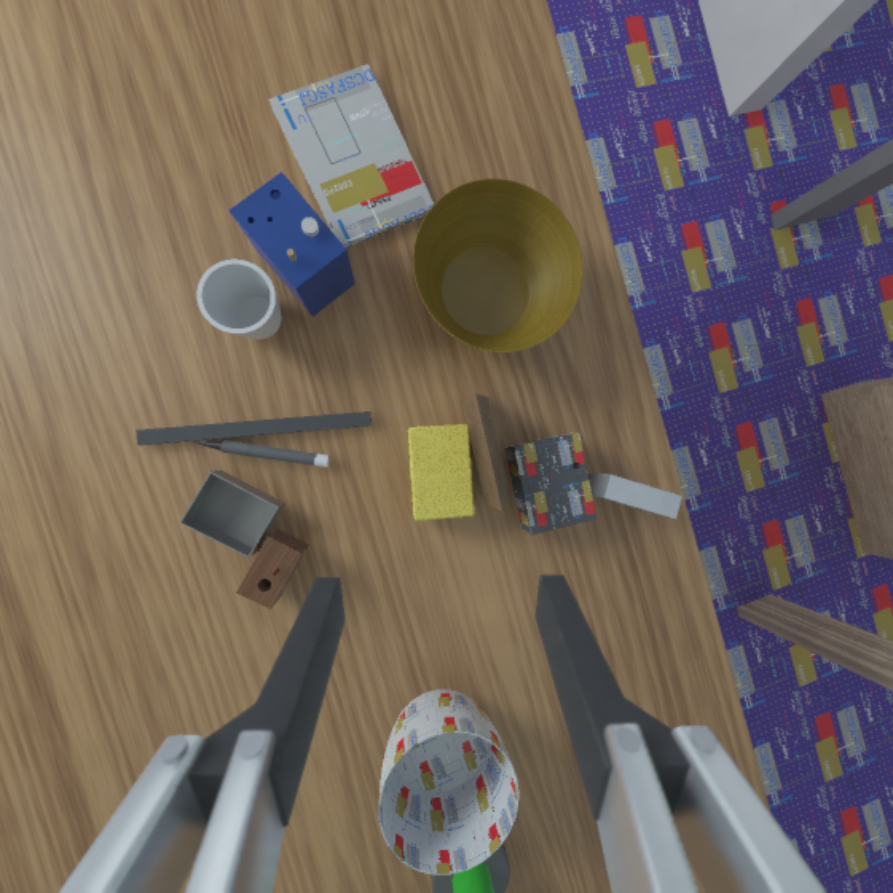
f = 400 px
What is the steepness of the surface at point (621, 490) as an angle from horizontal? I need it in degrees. 0
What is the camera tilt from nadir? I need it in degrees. 7
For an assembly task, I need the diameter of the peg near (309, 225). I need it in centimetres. 1.4
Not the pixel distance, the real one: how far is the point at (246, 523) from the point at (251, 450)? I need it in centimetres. 8.1
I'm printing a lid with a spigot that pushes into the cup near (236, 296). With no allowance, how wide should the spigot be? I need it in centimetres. 6.2
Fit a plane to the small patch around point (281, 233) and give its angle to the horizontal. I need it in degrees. 0
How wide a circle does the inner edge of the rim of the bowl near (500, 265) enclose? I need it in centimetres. 17.4
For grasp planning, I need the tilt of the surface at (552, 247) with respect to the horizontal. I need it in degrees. 62
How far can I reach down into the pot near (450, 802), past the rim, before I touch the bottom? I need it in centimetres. 8.0
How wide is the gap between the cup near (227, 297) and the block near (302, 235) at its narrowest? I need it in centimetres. 1.1
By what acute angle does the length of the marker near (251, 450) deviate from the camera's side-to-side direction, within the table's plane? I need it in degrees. 9
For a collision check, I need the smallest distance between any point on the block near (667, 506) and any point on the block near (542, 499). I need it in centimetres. 0.8
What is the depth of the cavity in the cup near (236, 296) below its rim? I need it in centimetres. 5.5
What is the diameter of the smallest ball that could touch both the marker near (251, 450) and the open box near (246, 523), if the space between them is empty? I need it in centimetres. 2.0
